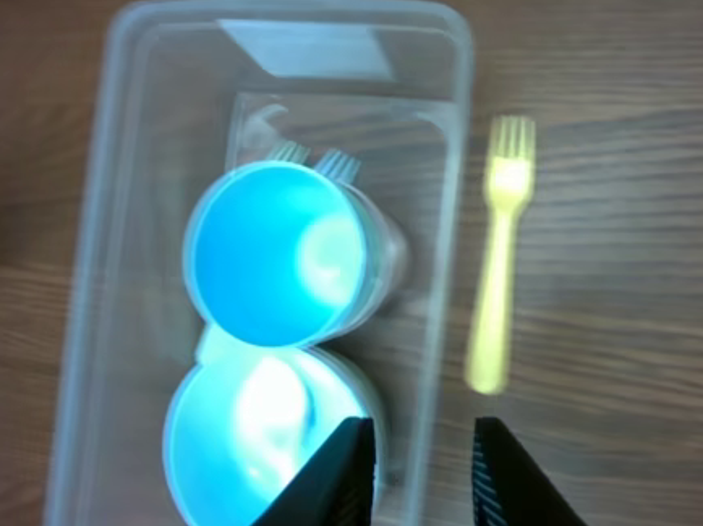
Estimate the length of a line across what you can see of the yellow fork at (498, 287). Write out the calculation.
Physical size: about 16.5 cm
Edges: (488, 394), (516, 117)
Size in the image = sqrt((516 - 488)^2 + (394 - 117)^2) = 278 px
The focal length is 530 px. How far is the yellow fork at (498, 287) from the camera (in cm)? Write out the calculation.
Distance = focal length * physical size / size in the image = 530 * 16.5 / 278 = 31.5 cm
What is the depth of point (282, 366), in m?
0.28
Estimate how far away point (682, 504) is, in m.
0.28
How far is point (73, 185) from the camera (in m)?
0.39
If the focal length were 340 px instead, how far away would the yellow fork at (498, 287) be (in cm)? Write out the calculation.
Distance = focal length * physical size / size in the image = 340 * 16.5 / 278 = 20.2 cm
